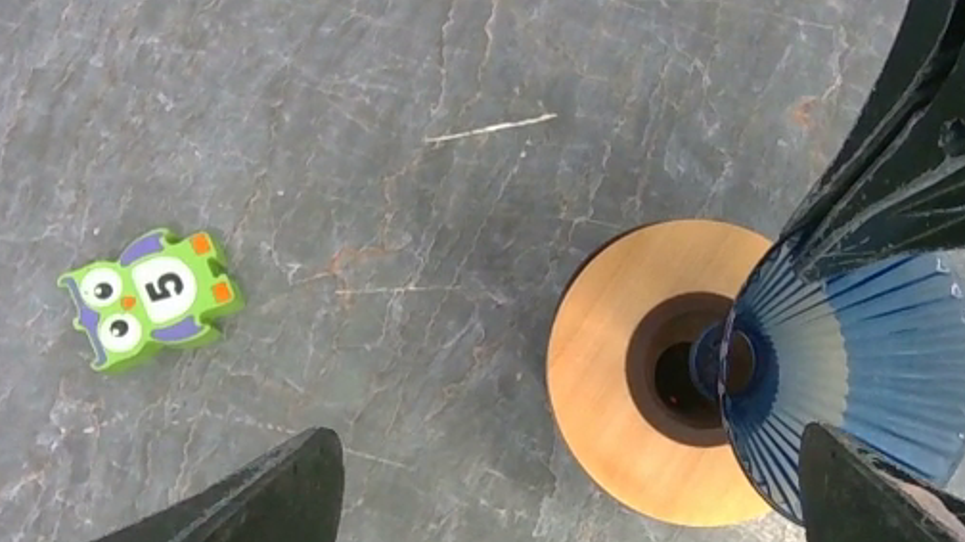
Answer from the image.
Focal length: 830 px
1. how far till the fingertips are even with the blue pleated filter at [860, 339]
94 mm
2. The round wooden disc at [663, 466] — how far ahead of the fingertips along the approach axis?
83 mm
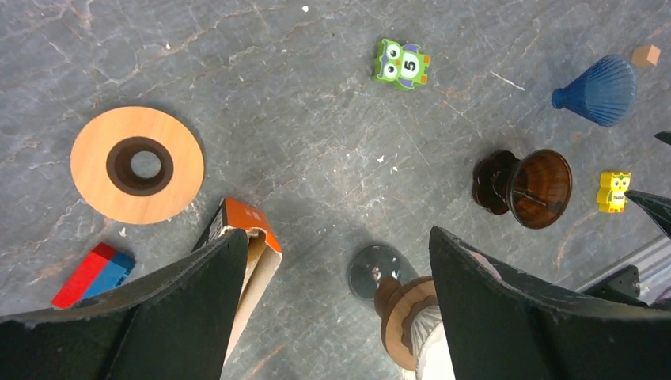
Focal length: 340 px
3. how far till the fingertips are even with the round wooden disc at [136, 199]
135 mm
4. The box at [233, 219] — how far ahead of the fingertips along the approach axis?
92 mm
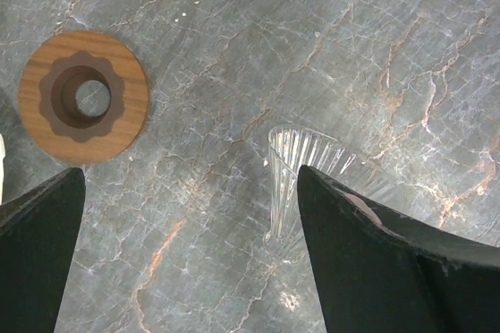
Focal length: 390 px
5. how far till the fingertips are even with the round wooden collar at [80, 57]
141 mm
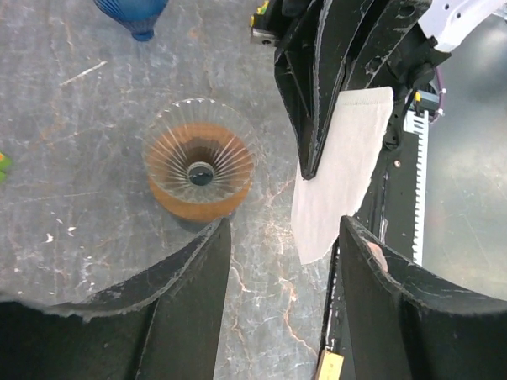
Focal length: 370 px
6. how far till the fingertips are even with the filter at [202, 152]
167 mm
